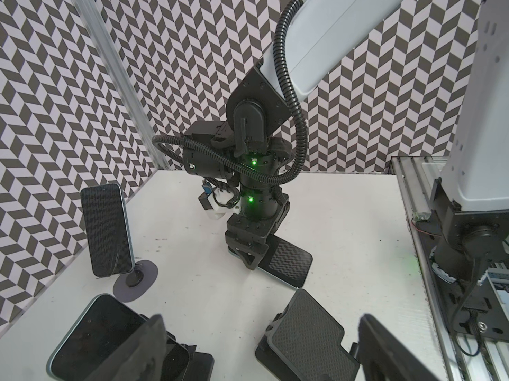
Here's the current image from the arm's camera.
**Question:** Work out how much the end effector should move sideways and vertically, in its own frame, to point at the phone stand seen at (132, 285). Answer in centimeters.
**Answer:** 23.7 cm left and 26.5 cm down

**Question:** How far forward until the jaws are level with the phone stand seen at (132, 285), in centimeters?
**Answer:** approx. 26.6 cm

